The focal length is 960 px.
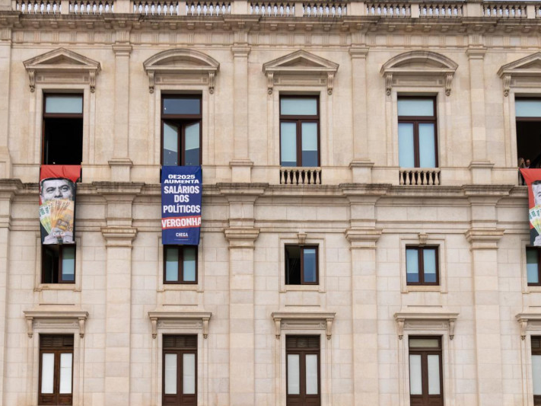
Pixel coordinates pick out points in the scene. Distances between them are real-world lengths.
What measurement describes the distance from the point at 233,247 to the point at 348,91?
7.18m

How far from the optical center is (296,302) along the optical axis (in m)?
34.0

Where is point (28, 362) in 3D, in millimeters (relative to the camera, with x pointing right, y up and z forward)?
(-8322, -5496, 33082)

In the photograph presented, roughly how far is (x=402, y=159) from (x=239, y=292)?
782cm

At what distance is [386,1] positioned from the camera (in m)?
36.2

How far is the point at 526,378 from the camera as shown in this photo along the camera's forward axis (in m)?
33.7

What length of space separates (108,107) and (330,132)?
813 centimetres

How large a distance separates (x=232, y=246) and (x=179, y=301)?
267 centimetres

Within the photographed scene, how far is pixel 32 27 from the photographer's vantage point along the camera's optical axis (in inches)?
1395

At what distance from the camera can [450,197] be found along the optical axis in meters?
34.6

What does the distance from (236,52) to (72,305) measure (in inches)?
429

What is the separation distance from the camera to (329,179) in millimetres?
34771

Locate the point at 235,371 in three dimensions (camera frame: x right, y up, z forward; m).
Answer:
(-1.21, -5.79, 33.18)

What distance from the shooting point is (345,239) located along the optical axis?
34.5 metres

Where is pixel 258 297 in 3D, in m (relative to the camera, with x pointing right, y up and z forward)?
(-0.43, -3.32, 33.87)

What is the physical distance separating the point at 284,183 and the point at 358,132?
331 cm

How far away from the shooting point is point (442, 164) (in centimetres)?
3515

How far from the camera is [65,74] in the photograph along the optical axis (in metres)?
35.1
